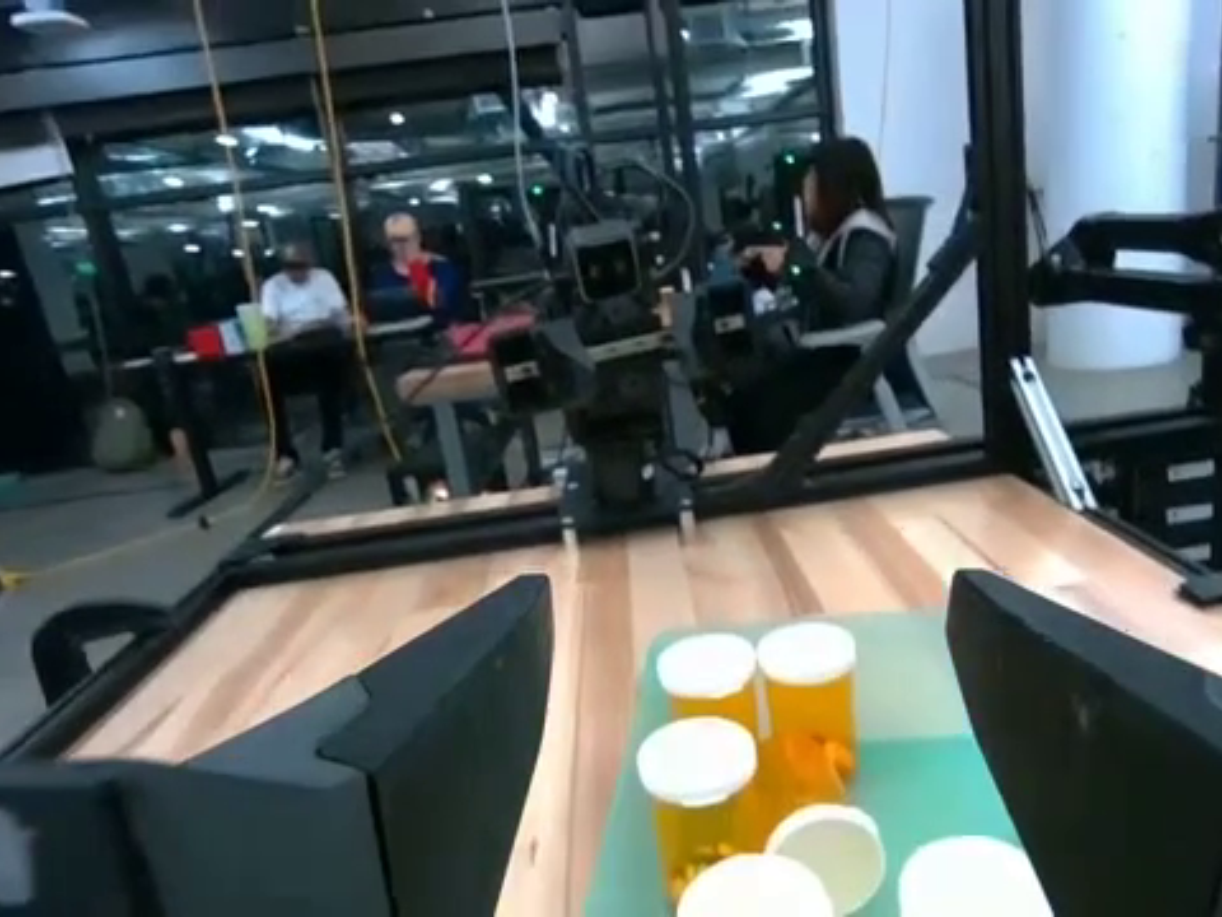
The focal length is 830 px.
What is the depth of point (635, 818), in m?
0.391
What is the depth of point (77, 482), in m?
4.168
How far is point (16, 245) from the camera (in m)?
3.811
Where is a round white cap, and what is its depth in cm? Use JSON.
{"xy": [709, 663], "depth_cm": 38.4}
